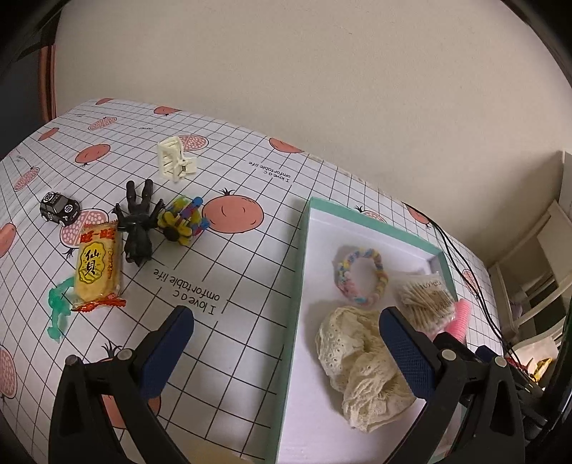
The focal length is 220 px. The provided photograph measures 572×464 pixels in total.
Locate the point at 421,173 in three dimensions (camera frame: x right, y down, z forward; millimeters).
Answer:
(290, -152, 383)

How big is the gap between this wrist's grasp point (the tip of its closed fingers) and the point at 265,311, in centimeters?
6.0

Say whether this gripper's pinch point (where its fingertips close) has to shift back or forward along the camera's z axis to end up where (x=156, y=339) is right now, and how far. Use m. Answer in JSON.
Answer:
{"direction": "back", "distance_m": 0.060}

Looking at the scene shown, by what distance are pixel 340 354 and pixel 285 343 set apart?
4.5cm

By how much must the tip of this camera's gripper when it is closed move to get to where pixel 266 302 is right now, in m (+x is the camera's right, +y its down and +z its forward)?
(-0.016, 0.016, 0.059)

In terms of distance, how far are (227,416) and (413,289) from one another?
227 mm

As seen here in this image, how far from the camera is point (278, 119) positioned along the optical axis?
403 millimetres

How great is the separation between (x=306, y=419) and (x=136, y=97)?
76.2 cm

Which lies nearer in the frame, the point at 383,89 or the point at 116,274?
the point at 116,274

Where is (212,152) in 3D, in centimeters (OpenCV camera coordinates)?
(-11.1, -14.2, 30.5)

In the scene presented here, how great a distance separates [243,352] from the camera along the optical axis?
15.7 cm

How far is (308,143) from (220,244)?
1.045 feet

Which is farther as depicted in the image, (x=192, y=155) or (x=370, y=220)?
(x=192, y=155)

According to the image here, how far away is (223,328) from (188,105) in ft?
1.646

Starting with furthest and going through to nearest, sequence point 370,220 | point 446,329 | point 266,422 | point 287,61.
point 287,61, point 370,220, point 446,329, point 266,422

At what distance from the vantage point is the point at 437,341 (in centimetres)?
12.4

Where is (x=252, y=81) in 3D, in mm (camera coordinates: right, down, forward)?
(-67, -340, 359)

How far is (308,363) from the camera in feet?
0.533

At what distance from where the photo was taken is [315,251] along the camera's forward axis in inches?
9.32

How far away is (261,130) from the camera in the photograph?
16.71 inches

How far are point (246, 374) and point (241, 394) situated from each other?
0.017 meters

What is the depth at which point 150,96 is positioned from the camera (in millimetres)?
403

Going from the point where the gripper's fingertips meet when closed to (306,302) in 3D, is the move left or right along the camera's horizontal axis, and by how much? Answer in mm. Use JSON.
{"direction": "right", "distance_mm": 21}

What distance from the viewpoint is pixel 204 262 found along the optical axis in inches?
7.68

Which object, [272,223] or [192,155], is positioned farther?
[192,155]

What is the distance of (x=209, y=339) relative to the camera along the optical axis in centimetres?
15.5

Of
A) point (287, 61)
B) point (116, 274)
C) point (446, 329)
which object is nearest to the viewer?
point (116, 274)
